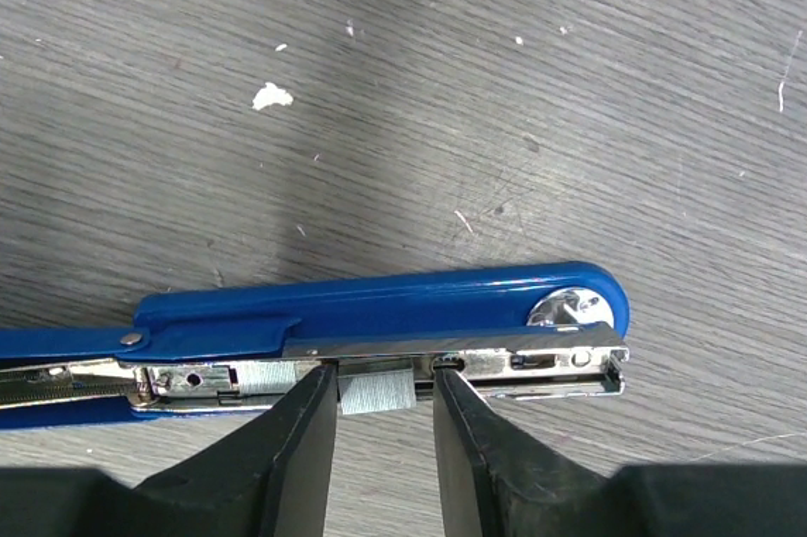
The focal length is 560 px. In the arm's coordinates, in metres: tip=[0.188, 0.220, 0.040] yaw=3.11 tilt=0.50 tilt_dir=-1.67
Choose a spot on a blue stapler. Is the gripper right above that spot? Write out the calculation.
Blue stapler: at (529, 333)
Going straight down, the gripper lands at: (383, 377)
Offset right in the picture ~ 0.042 m
Offset up in the picture ~ 0.009 m
Picture right, in the arm's axes = (cos(yaw), sin(yaw)) = (cos(3.11), sin(3.11)) = (-1.000, 0.032)
Picture up, in the arm's axes = (-sin(yaw), cos(yaw)) = (-0.032, -1.000)
Move = offset right * picture right + offset up * picture up = 0.042 * (-1.000, 0.032) + 0.009 * (-0.032, -1.000) = (-0.042, -0.008) m
Target = tip + move = (0.188, 0.220) + (-0.042, -0.008) = (0.146, 0.212) m
Length of the move = sqrt((-0.042)**2 + (-0.008)**2) = 0.043 m
Lined up (within 0.02 m)? 0.043 >= 0.02, so no
